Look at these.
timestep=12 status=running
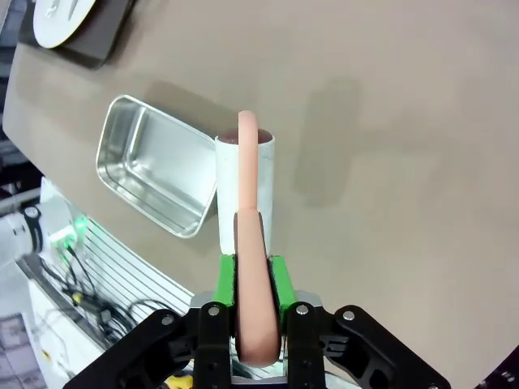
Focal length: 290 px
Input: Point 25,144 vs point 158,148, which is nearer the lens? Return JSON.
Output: {"answer": "point 158,148"}
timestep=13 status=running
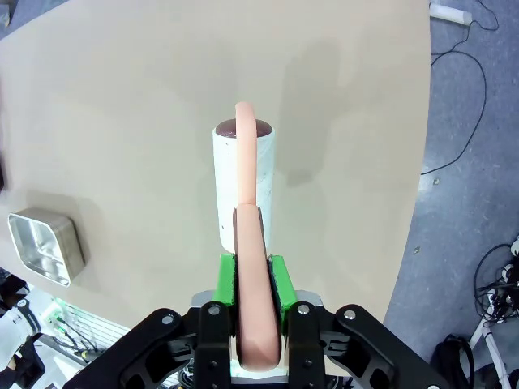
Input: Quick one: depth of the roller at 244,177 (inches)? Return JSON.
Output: {"answer_in": 7}
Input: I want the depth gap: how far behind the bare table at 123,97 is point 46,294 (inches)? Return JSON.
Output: {"answer_in": 17}
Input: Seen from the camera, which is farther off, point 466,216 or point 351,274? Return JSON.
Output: {"answer": "point 466,216"}
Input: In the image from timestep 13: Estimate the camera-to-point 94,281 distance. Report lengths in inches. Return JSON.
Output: {"answer_in": 19}
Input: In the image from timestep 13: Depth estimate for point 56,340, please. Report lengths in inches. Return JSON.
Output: {"answer_in": 36}
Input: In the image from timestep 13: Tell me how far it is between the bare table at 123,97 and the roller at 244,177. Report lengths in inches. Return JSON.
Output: {"answer_in": 11}
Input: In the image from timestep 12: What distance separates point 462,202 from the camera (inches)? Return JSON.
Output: {"answer_in": 11}
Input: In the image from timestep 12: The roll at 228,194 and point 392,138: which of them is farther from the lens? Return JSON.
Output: {"answer": "point 392,138"}
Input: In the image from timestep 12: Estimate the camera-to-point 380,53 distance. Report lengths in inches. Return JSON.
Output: {"answer_in": 11}
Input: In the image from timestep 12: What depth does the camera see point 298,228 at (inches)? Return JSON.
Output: {"answer_in": 14}
